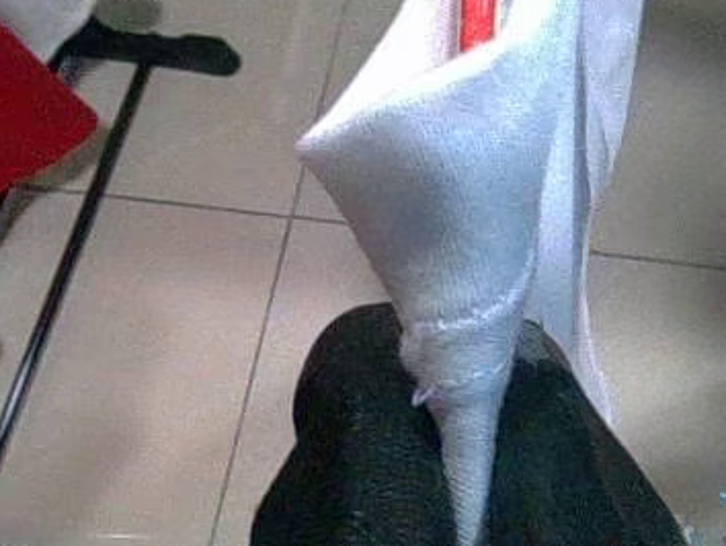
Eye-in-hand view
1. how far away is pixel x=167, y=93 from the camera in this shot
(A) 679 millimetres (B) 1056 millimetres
B
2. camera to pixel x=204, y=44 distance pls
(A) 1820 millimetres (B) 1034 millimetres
B
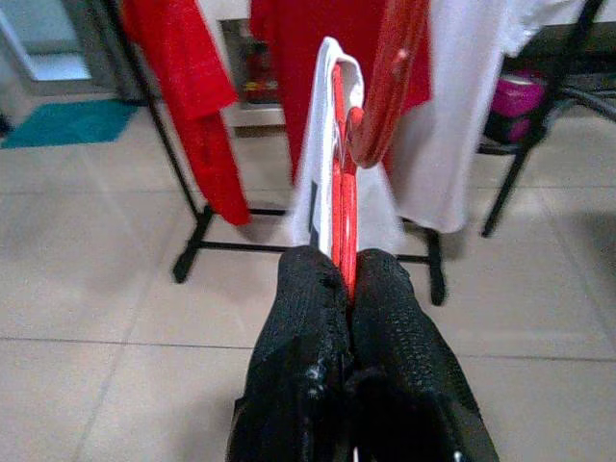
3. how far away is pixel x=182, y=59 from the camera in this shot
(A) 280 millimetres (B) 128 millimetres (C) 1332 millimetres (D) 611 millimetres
D
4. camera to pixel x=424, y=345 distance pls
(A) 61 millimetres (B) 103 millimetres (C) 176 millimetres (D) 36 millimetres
A
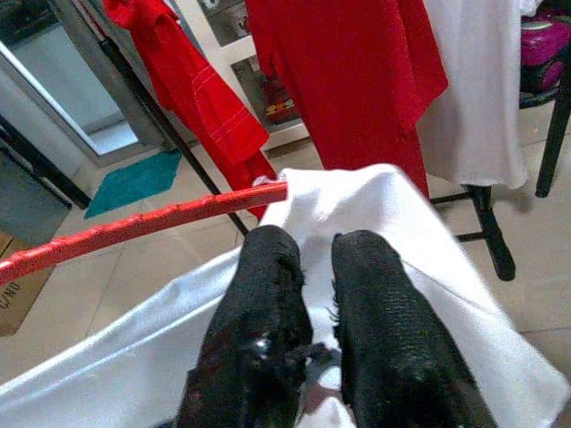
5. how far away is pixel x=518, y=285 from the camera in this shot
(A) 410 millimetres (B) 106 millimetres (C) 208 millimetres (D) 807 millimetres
D
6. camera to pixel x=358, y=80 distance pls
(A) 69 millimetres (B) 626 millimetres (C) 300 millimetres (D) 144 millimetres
B
